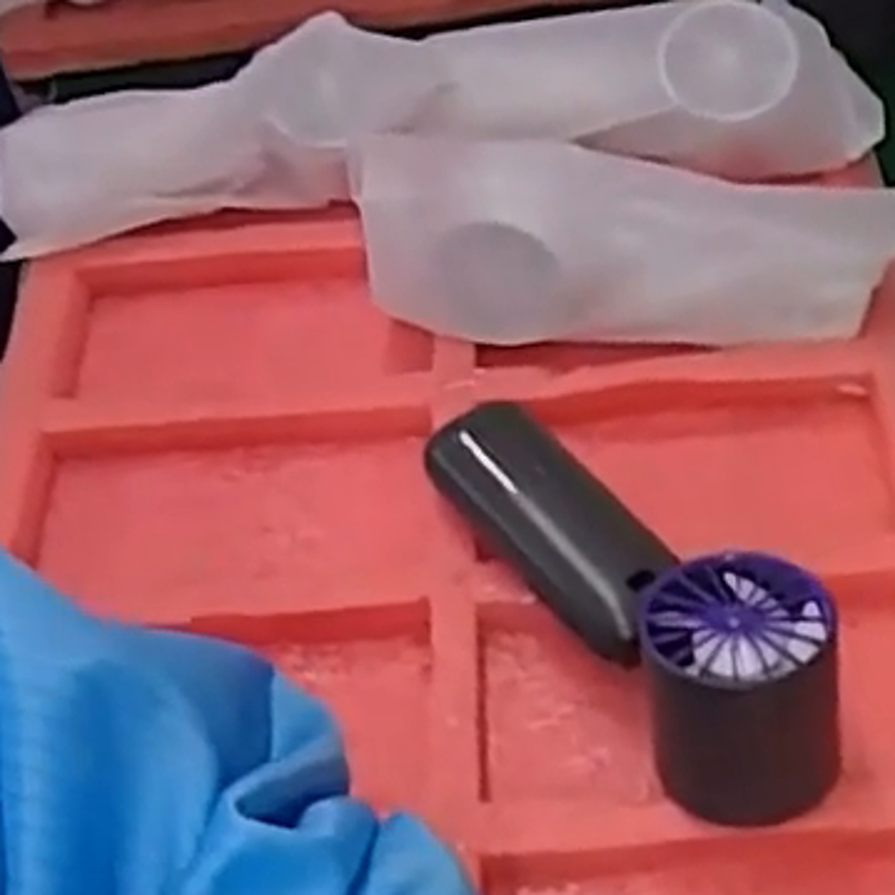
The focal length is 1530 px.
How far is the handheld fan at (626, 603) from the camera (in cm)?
46.2
